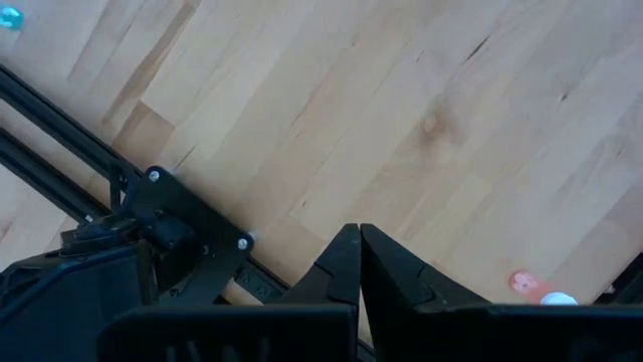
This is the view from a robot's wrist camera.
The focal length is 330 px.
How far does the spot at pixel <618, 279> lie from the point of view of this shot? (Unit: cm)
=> 30.3 centimeters
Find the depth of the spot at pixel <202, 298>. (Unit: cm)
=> 31.4 centimeters
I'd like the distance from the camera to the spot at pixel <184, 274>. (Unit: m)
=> 0.295 meters
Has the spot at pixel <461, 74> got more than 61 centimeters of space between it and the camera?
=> no
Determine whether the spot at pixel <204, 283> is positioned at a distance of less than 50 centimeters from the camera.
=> yes
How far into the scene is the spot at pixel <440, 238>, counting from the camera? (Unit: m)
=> 0.315 meters
